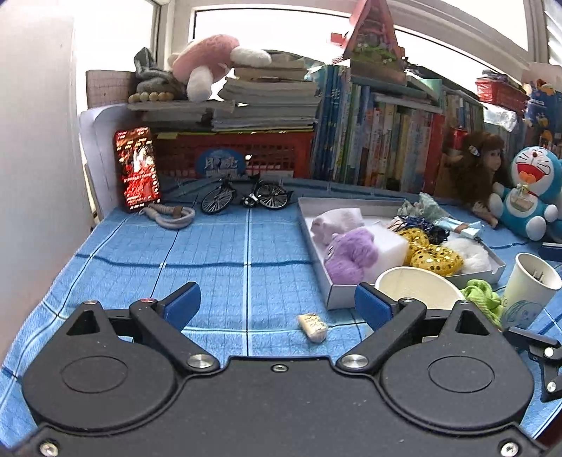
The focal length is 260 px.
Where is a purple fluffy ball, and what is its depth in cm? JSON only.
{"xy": [351, 251], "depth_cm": 28.1}
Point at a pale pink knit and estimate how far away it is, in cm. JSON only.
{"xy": [337, 221], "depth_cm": 34.8}
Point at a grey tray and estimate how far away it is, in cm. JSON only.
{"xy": [342, 294], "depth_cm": 25.4}
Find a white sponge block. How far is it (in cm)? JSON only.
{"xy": [388, 243], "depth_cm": 30.0}
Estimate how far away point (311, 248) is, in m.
0.330
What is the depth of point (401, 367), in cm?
5.3
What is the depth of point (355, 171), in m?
0.612
